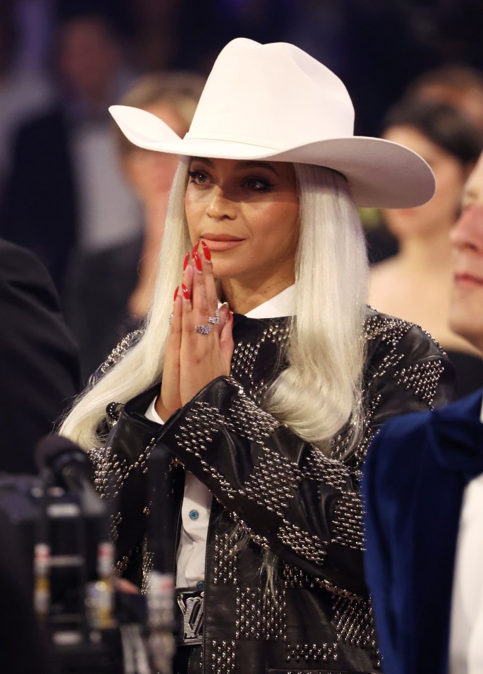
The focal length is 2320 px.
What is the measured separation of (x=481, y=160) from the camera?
199 inches

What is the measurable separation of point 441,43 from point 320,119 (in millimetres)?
5270

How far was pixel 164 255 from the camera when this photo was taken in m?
5.74

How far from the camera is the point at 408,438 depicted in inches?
152

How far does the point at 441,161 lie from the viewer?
396 inches

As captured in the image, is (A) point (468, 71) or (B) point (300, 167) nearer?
(B) point (300, 167)

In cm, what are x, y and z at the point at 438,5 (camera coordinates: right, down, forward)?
(90, -151, 1057)

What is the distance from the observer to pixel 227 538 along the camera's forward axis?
16.3ft

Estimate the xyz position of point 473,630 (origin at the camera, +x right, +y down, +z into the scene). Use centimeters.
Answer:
(36, 45, 358)

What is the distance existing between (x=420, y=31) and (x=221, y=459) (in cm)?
606

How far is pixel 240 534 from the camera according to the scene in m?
4.98

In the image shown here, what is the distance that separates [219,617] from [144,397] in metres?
0.64

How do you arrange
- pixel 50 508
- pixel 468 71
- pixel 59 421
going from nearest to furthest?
pixel 50 508 < pixel 59 421 < pixel 468 71

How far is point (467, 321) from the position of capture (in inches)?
211

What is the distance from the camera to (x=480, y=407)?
12.4 feet

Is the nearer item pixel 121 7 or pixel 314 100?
pixel 314 100

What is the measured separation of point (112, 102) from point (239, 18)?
2.80 ft

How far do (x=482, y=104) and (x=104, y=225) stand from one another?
195 cm

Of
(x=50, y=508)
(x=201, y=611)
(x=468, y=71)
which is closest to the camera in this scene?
(x=50, y=508)

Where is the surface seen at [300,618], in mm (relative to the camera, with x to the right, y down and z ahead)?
(123, 591, 4867)

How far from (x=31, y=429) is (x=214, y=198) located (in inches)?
52.7

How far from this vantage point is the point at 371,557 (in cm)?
394

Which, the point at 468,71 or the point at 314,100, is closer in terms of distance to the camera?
the point at 314,100
